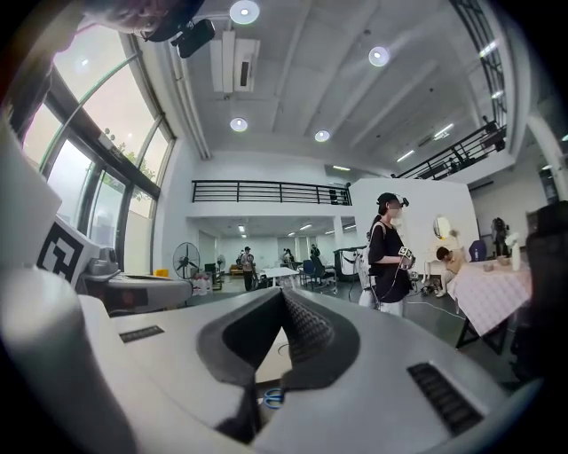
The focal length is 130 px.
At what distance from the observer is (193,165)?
3.73 meters

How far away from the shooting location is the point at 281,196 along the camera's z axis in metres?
4.33

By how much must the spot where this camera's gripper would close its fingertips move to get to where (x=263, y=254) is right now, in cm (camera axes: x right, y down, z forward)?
(-112.8, 152.0, 679.7)

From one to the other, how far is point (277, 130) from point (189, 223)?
460.4cm

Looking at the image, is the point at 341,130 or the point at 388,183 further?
the point at 341,130

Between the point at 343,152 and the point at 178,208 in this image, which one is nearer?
the point at 178,208

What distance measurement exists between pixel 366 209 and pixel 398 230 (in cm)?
130.3

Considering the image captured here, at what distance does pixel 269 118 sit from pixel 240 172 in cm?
221.0

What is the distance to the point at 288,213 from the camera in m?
4.13

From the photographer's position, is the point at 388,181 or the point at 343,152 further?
the point at 343,152

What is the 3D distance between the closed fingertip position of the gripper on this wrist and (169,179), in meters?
3.76

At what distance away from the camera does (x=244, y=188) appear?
415.4 cm

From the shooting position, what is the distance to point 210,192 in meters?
3.91

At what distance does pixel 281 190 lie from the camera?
4.39 m

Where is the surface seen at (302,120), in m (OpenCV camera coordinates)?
(0.644, -3.828, 4.140)

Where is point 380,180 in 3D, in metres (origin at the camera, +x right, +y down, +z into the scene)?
(2.896, -1.333, 3.428)

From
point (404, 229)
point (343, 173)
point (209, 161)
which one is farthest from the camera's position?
point (343, 173)

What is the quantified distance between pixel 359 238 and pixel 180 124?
633.0 cm

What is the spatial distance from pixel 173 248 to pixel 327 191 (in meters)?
5.25

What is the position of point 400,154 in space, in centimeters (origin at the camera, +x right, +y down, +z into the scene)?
(580.9, -349.3, 495.9)

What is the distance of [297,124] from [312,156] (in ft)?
4.49

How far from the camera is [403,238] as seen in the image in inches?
110.19

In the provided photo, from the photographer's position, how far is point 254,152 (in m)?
4.47

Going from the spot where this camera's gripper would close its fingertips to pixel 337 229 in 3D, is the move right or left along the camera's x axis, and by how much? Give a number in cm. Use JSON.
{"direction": "right", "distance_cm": 181.7}

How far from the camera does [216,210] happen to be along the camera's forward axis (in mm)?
3672

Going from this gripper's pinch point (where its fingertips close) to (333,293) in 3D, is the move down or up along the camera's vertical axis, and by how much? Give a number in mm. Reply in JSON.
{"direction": "down", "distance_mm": 1577}

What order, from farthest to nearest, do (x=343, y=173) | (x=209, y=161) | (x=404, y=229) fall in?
(x=343, y=173), (x=209, y=161), (x=404, y=229)
